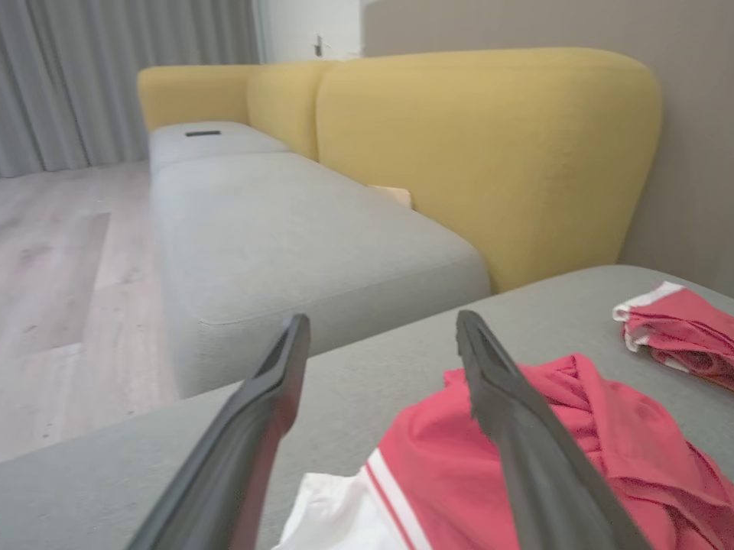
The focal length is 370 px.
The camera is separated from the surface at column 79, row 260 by 147.4 centimeters.
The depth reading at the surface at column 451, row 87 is 80.4 centimeters.
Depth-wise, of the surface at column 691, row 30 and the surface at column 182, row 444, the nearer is the surface at column 182, row 444.
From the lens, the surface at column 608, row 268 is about 60.6 centimeters away.
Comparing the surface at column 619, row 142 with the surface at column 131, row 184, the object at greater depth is the surface at column 131, row 184.
